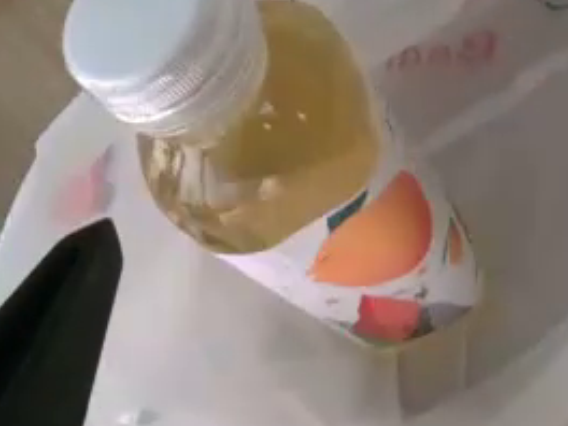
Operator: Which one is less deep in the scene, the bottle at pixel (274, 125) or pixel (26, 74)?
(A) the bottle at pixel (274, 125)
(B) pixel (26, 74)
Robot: A
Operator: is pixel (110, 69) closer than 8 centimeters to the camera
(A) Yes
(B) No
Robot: B
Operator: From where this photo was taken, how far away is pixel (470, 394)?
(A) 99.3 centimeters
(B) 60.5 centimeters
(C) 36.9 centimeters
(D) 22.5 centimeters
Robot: D
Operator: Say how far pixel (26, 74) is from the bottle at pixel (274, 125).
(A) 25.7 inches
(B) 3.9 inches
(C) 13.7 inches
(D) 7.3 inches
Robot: C
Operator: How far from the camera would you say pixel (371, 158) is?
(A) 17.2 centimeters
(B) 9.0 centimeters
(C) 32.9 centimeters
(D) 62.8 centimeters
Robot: A
